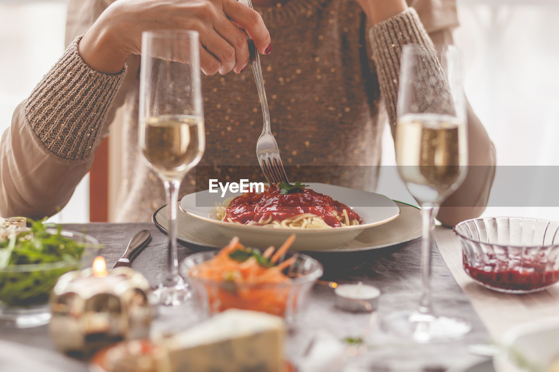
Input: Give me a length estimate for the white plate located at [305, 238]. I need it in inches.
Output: 8.9 inches.
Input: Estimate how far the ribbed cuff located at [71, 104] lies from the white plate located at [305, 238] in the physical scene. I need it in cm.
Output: 34.2 centimeters.
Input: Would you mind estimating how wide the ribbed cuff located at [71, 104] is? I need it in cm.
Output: 9.0 centimeters.
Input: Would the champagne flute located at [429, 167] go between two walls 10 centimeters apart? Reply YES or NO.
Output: YES.
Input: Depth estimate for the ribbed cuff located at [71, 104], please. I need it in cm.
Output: 86.3 centimeters.
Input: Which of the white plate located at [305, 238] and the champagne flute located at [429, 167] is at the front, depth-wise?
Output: The champagne flute.
